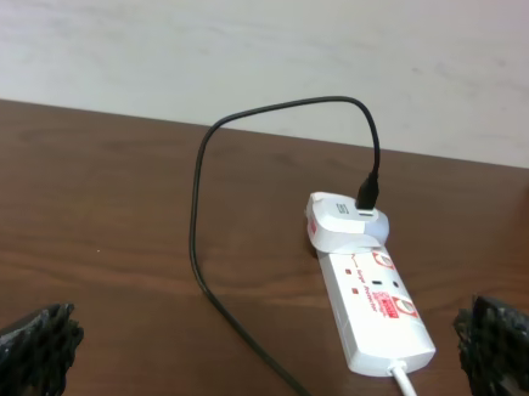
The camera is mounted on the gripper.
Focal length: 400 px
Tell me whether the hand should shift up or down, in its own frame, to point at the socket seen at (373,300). down
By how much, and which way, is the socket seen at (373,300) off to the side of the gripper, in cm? 8.6cm right
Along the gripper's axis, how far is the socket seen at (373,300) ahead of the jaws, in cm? about 16.9cm
